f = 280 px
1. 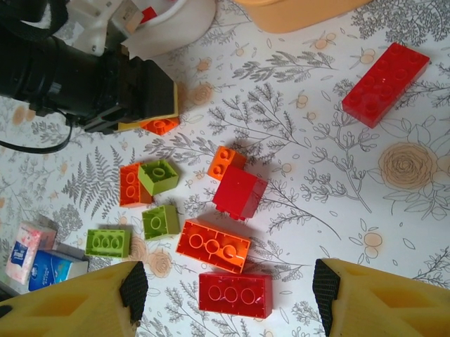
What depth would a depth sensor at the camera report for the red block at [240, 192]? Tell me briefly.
The red block at [240, 192] sits about 24.4 centimeters away.
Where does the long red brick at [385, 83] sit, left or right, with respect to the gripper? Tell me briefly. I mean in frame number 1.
From what I can see, right.
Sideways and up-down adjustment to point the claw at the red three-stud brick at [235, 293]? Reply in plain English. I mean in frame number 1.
0.7 centimeters to the right and 12.7 centimeters down in the gripper frame.
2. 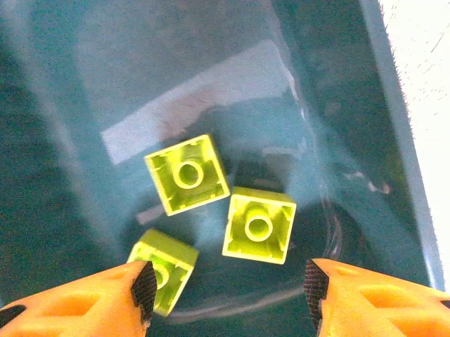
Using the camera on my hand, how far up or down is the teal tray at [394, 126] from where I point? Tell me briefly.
Approximately 4.8 centimeters up.
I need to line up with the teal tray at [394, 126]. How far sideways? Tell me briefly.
It's 5.1 centimeters to the right.
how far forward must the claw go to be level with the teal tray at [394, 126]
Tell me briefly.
1.2 centimeters from the fingertips.
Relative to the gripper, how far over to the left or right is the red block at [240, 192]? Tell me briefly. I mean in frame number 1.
Should be 1.1 centimeters to the right.
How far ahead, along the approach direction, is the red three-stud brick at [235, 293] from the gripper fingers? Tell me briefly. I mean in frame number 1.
Looks like 9.9 centimeters.
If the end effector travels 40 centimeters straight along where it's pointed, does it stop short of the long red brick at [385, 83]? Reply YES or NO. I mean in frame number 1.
NO
